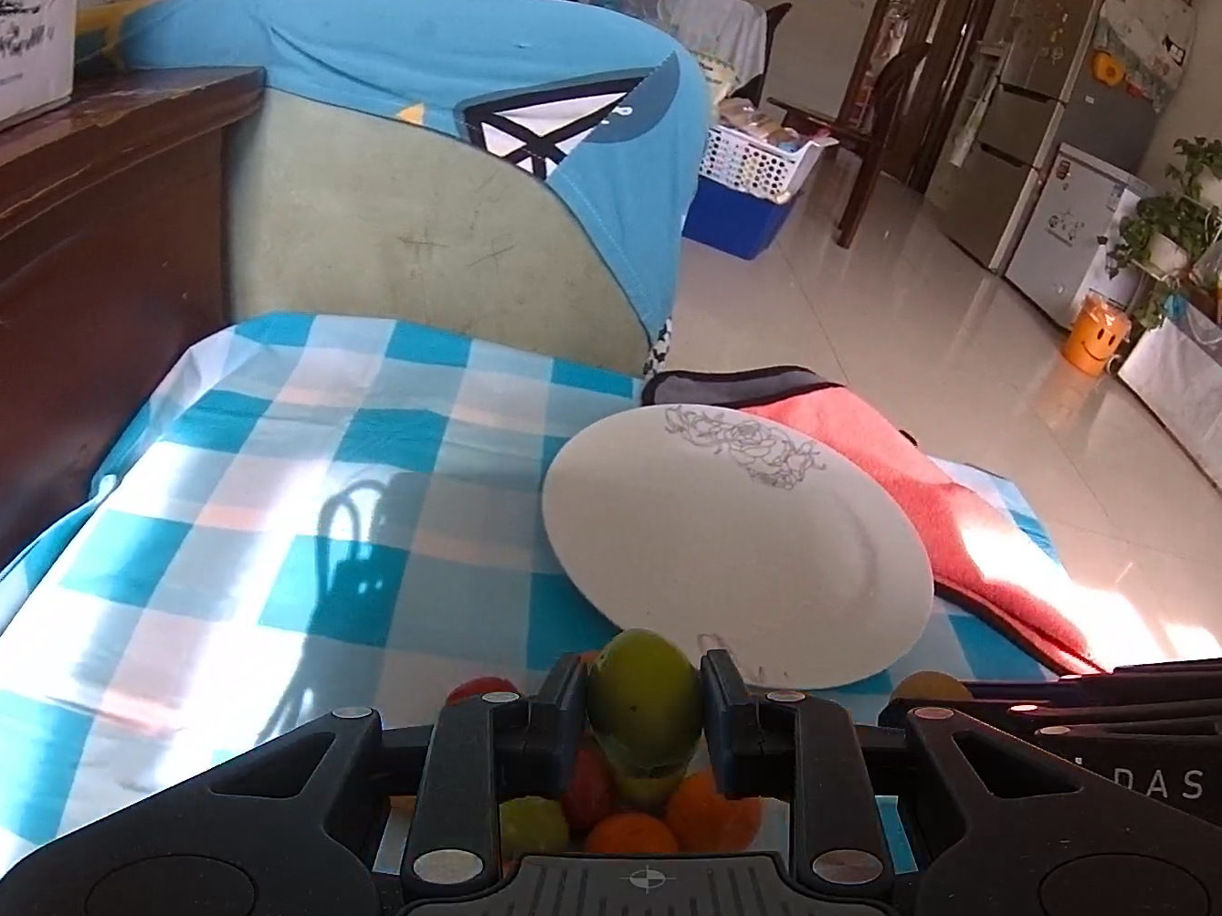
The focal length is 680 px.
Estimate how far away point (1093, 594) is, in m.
1.034
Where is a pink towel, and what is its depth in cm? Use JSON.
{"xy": [995, 572], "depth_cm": 35.1}
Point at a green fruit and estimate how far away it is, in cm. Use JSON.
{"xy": [646, 708], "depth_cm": 13.3}
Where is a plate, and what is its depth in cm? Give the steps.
Location: (691, 521)
Endpoints: (556, 458), (924, 628)
Size in the image = sqrt((924 - 556)^2 + (628 - 458)^2) = 405 px
Actual size: about 20.3 cm
Distance from the camera = focal length * actual size / size in the image = 680 * 20.3 / 405 = 34.1 cm
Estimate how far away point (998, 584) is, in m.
0.348
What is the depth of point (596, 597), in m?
0.282
